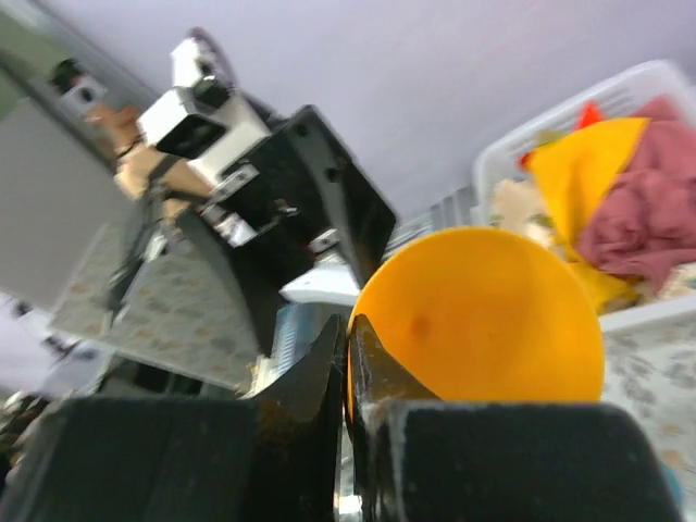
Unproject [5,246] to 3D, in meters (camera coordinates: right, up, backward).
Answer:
(-1.499, 0.085, -1.823)

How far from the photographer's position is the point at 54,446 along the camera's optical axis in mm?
31

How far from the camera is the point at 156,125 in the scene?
0.27m

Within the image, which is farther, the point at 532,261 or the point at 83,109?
the point at 83,109

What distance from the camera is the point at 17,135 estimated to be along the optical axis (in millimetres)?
2031

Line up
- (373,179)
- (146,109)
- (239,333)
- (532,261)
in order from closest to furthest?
(532,261)
(146,109)
(373,179)
(239,333)

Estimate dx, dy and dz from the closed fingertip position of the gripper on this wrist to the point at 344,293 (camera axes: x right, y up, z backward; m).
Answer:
(-0.010, -0.020, -0.453)

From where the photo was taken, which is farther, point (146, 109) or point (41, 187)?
point (41, 187)

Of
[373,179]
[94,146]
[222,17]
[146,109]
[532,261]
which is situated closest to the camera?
[532,261]

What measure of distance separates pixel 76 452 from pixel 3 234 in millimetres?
2347

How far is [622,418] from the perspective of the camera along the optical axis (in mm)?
33

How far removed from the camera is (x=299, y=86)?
2.232ft

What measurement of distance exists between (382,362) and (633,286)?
1.436 ft

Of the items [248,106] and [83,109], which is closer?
[248,106]

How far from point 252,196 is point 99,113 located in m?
0.55

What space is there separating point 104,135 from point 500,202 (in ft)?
2.05

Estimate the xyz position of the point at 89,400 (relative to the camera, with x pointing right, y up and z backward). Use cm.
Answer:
(-2.1, -1.1, -3.4)

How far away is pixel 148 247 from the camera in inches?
28.21

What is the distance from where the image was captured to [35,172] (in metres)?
2.01

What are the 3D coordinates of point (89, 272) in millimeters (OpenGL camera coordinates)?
(-1285, -32, -2069)

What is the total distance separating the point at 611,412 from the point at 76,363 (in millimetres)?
3188

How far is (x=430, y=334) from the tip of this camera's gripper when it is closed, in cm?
3.9

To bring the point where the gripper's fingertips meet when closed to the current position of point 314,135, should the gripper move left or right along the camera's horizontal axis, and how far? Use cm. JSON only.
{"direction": "left", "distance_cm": 2.3}

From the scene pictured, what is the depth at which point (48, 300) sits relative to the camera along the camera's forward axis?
1.86 meters

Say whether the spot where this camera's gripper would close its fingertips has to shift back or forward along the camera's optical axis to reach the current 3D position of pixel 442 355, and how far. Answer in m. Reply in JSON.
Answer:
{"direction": "forward", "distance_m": 0.019}

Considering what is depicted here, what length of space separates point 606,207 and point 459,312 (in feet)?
1.22

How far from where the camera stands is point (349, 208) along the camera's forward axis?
0.893ft
